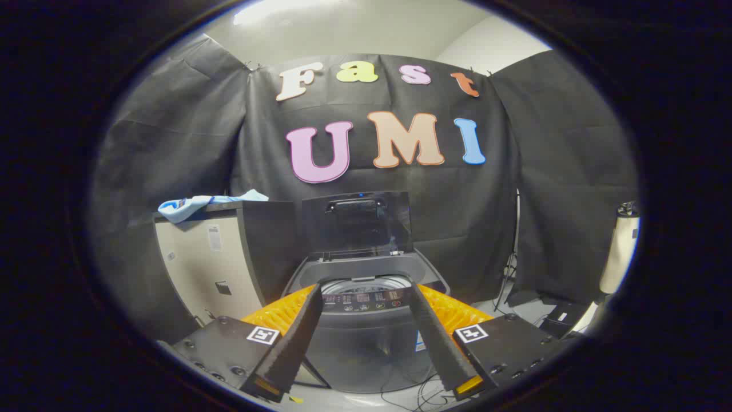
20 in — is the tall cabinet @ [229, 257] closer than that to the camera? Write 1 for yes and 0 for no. 1
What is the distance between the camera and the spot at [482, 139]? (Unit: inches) Looks like 34.0 in.
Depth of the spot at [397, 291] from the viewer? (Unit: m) 0.382 m, roughly.
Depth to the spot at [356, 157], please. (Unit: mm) Looks like 815 mm.
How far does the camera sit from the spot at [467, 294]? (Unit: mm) Depth: 924 mm.
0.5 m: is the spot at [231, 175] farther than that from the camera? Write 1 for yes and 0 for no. 1
